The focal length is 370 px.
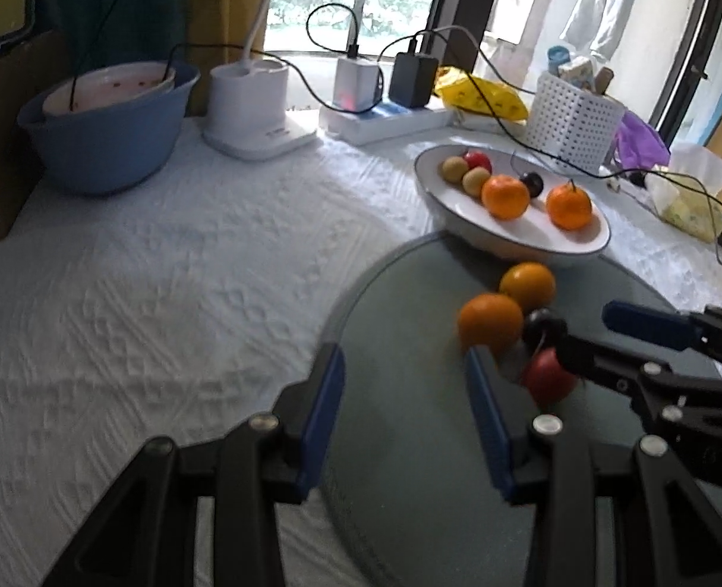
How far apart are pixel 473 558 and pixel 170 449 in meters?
0.122

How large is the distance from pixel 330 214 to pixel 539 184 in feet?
0.643

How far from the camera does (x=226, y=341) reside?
0.177m

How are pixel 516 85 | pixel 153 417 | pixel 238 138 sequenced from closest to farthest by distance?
1. pixel 153 417
2. pixel 238 138
3. pixel 516 85

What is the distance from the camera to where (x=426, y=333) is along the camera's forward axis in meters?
0.196

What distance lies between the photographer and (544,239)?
10.45 inches

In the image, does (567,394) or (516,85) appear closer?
(567,394)

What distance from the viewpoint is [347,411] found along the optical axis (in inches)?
6.32

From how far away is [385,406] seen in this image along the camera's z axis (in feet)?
0.538

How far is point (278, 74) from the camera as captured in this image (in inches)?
12.14

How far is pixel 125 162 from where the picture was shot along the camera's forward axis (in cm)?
21.7

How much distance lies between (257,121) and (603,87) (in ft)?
1.389

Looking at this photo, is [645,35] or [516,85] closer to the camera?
[645,35]

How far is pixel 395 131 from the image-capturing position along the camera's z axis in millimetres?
380

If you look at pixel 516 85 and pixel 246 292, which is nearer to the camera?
pixel 246 292

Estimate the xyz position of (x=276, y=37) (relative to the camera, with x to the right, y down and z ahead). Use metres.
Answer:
(-0.487, -1.320, 1.538)

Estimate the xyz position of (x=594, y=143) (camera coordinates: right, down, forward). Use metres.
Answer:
(0.292, -0.186, 0.362)

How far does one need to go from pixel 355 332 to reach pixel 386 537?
105mm

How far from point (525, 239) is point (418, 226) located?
0.277ft

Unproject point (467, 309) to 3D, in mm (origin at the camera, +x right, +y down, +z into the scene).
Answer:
(54, 9, 180)

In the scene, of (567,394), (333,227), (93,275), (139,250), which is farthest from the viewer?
(333,227)

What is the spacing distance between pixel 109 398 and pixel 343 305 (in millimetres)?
137

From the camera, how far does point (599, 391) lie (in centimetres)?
17.8
